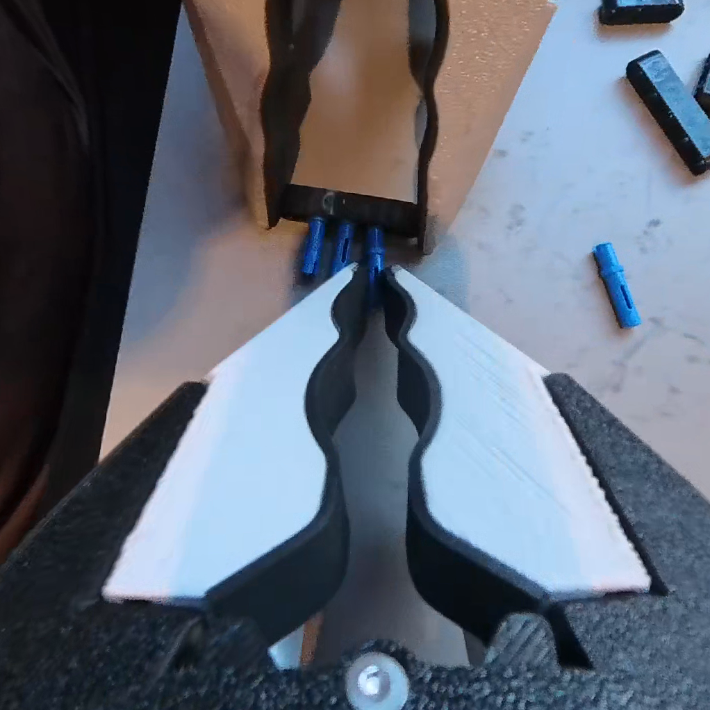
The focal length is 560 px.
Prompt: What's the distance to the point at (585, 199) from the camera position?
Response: about 15.5 centimeters

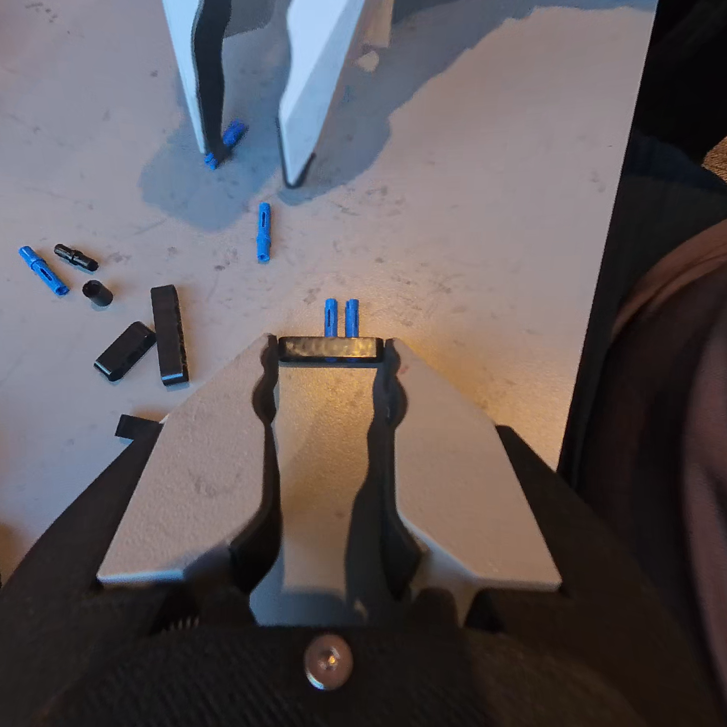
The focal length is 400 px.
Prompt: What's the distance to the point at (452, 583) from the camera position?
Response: about 6.4 centimeters

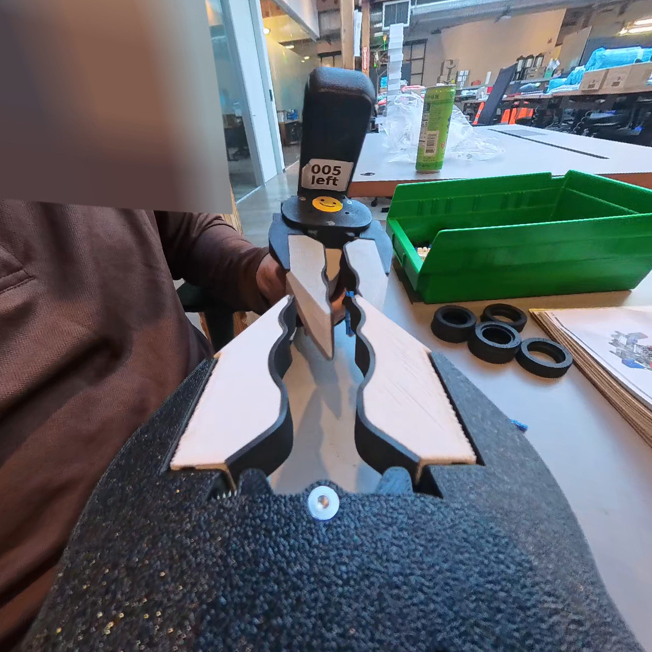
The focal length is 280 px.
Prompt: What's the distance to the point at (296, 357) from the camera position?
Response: about 30.6 centimeters

